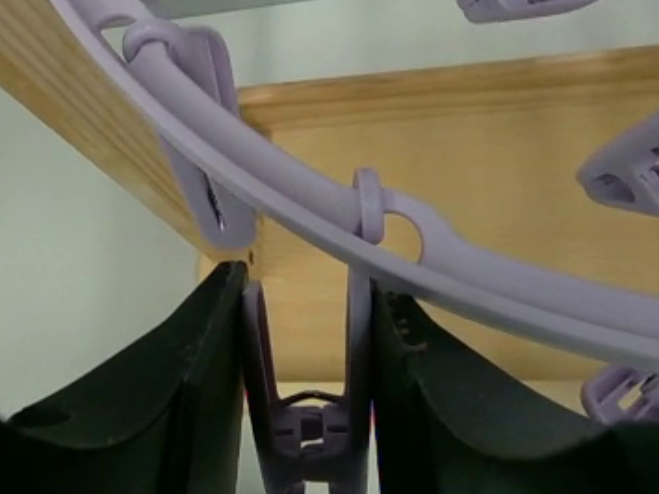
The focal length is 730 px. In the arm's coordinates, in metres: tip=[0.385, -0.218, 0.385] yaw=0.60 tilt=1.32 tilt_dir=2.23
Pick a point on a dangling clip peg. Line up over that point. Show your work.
Dangling clip peg: at (309, 429)
Spot straight below the gripper: (303, 281)
Offset right in the picture ≈ 0.001 m
Offset up in the picture ≈ -0.030 m
Picture right, in the arm's axes = (cos(yaw), sin(yaw)) = (cos(0.60), sin(0.60)) = (0.825, 0.565)
Picture up, in the arm's axes = (-sin(yaw), cos(yaw)) = (-0.565, 0.825)
Move = offset right · picture right + offset up · picture up = 0.001 · (0.825, 0.565) + (-0.030) · (-0.565, 0.825) = (0.018, -0.024) m
Target = tip + move = (0.385, -0.218) + (0.018, -0.024) = (0.403, -0.242) m
Distance to move = √(0.018² + (-0.024)²) = 0.030 m
Lined up before moving (within 0.02 m)? 0.030 ≥ 0.02, so no
